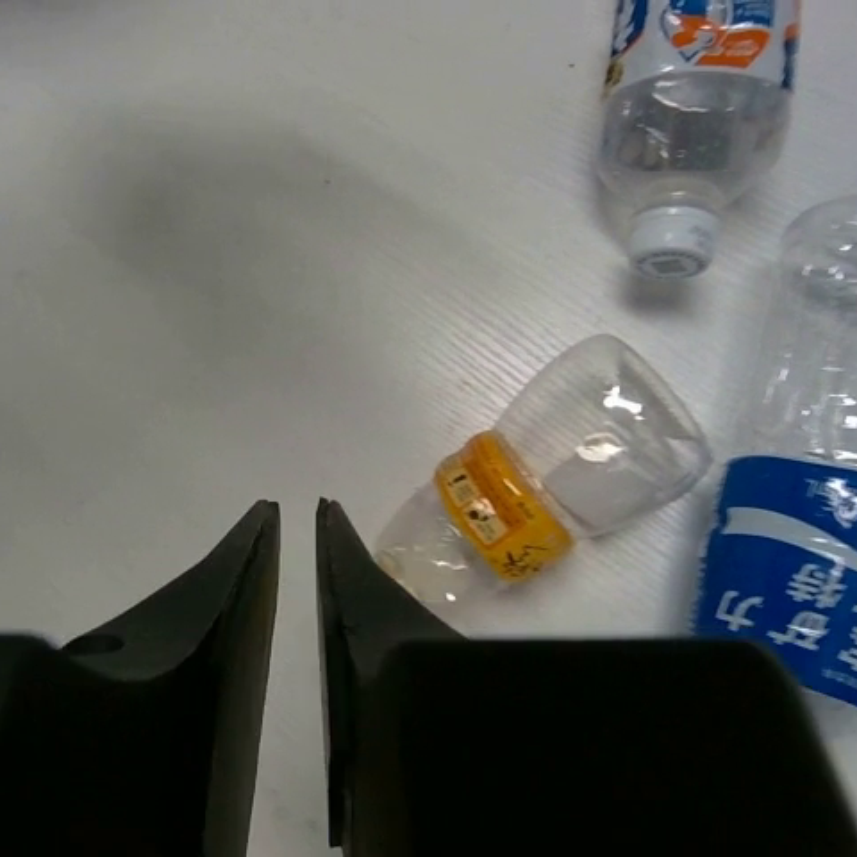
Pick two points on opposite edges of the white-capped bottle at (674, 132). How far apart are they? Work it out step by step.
True span ≈ 6.2 cm
Edges: (604, 125), (778, 144)
Apparent span = √((778 − 604)² + (144 − 125)²) = 175 px
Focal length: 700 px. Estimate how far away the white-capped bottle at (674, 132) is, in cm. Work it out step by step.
Distance from the camera = focal length × true span ÷ apparent span = 700 × 6.2 ÷ 175 = 24.8 cm
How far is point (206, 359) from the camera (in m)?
0.356
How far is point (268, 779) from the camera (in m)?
0.304
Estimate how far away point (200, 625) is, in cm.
8.2
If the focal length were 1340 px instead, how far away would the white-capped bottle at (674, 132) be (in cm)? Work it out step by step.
Distance from the camera = focal length × true span ÷ apparent span = 1340 × 6.2 ÷ 175 = 47.5 cm
